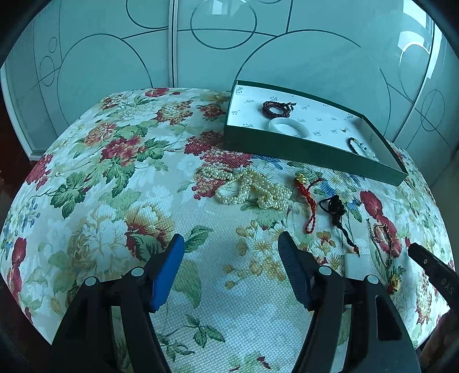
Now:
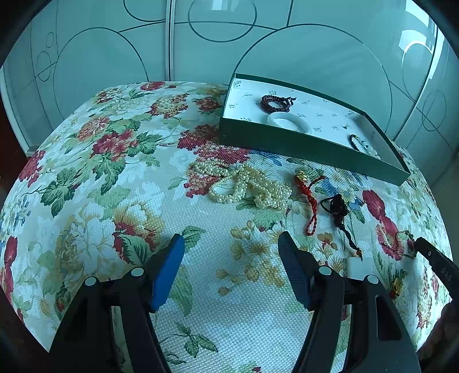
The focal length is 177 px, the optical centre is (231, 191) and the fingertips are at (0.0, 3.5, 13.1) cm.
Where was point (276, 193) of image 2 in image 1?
[278, 194]
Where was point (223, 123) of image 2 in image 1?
[227, 130]
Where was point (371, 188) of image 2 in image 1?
[369, 189]
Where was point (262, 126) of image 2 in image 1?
[264, 132]
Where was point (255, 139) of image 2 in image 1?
[257, 145]
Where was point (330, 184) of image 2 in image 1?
[328, 186]
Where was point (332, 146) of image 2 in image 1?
[330, 150]
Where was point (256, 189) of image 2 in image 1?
[259, 191]
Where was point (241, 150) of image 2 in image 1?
[244, 155]
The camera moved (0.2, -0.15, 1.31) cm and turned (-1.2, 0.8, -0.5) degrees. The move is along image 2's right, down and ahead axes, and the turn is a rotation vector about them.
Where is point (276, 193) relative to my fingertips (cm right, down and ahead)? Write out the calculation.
Match in image 1: (278, 194)
Lens distortion: small
Without the rotation = (278, 194) rotated by (1.2, -0.8, 0.5) degrees = (275, 191)
Disparity in y = 191 − 193 = -2 px, too small to triangulate
Depth ≈ 15.4 cm
Right of the camera ≈ 4.1 cm
Down from the camera ≈ 0.1 cm
Offset = (right, down, depth) − fingertips = (4.1, 0.1, 15.4) − (0.0, 3.5, 13.1) = (4.1, -3.4, 2.3) cm
Between the fingers? no
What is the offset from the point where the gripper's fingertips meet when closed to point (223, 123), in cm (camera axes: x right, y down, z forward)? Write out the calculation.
Match in image 1: (227, 130)
Lens distortion: small
Without the rotation = (227, 130) rotated by (1.2, -0.8, 0.5) degrees = (225, 126)
Disparity in y = 126 − 123 = 3 px, too small to triangulate
Depth ≈ 17.5 cm
Right of the camera ≈ -0.8 cm
Down from the camera ≈ -7.2 cm
Offset = (right, down, depth) − fingertips = (-0.8, -7.2, 17.5) − (0.0, 3.5, 13.1) = (-0.8, -10.7, 4.4) cm
Between the fingers? no
